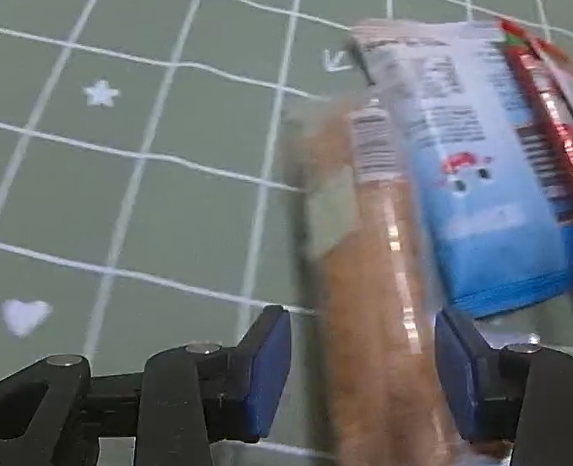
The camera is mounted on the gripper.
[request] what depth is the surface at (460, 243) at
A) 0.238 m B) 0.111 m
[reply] A
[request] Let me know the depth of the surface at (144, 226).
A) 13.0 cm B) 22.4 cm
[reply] B
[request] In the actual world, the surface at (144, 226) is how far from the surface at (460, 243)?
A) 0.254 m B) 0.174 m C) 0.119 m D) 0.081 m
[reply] C
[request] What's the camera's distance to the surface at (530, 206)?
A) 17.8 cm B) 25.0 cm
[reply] B
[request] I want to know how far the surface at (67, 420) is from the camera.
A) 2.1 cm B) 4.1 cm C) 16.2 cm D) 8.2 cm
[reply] D
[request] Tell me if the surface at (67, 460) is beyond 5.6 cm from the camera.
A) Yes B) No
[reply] A
